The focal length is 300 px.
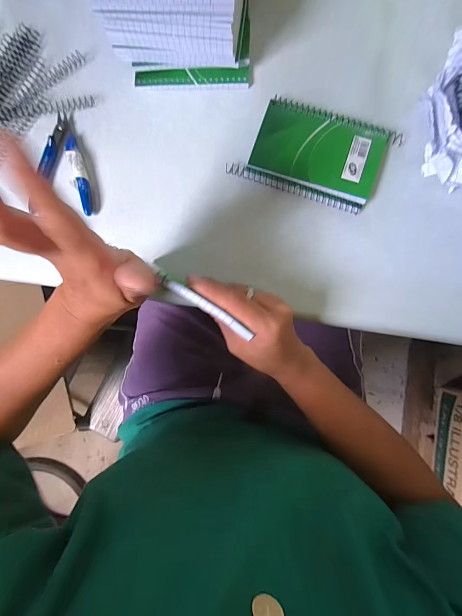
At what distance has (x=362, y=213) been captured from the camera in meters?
0.323

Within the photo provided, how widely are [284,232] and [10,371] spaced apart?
0.282 metres

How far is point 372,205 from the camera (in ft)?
1.066

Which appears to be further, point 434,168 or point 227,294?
point 434,168

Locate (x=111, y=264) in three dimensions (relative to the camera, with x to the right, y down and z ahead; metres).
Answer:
(-0.073, -0.027, 0.179)

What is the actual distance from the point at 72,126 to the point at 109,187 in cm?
8.5

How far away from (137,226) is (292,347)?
21.2 cm

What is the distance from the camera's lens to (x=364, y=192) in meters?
0.313

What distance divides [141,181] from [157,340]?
227 millimetres

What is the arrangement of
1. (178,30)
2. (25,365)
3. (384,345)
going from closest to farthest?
(25,365)
(178,30)
(384,345)

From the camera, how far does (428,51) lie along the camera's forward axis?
32.0 centimetres

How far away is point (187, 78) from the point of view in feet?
1.077

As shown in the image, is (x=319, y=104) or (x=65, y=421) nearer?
(x=319, y=104)

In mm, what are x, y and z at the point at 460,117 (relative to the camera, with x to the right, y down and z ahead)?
(237, -198, 314)

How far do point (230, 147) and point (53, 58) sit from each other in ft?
0.781

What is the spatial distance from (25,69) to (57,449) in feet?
3.918

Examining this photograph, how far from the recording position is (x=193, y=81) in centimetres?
32.8

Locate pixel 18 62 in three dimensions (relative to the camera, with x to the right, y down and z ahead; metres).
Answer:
(-0.250, -0.290, 0.331)

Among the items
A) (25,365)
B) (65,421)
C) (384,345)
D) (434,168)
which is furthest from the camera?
(384,345)

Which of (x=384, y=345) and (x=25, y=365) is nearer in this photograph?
(x=25, y=365)

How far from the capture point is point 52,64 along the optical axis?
332 mm

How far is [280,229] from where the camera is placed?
1.059 ft

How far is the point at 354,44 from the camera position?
32.8cm
